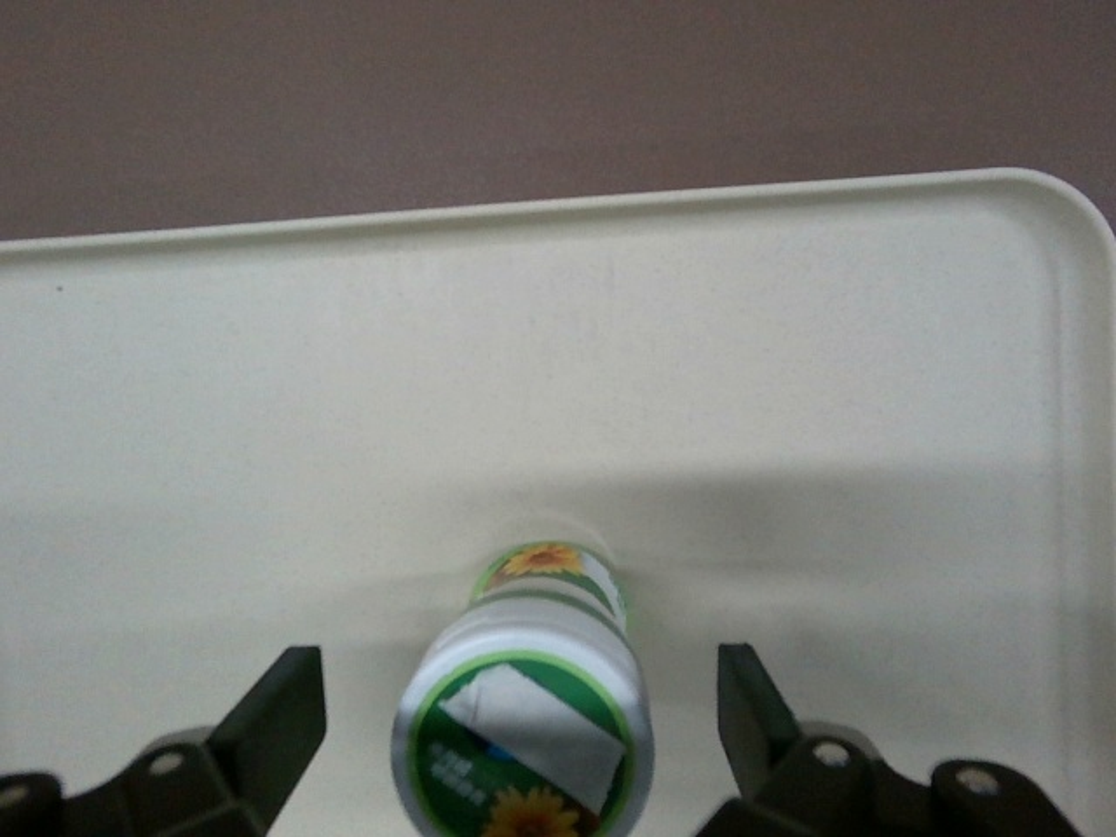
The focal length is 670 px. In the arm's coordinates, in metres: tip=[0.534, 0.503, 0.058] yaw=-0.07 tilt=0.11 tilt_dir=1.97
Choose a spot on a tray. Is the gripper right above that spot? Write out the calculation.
Tray: at (820, 401)
Where the gripper would land: (523, 650)
Offset right in the image ≈ 0.087 m
Offset up in the image ≈ 0.054 m
Image right, in the arm's axes = (cos(yaw), sin(yaw)) = (cos(-0.07), sin(-0.07)) = (0.998, -0.070)
Image up, in the arm's axes = (-sin(yaw), cos(yaw)) = (0.070, 0.998)
Move = offset right × image right + offset up × image up = 0.087 × (0.998, -0.070) + 0.054 × (0.070, 0.998) = (0.091, 0.048) m
Goal = tip + move = (0.534, 0.503) + (0.091, 0.048) = (0.625, 0.551) m
Distance to move = √(0.091² + 0.048²) = 0.103 m
Lined up (within 0.02 m)? 0.103 ≥ 0.02, so no
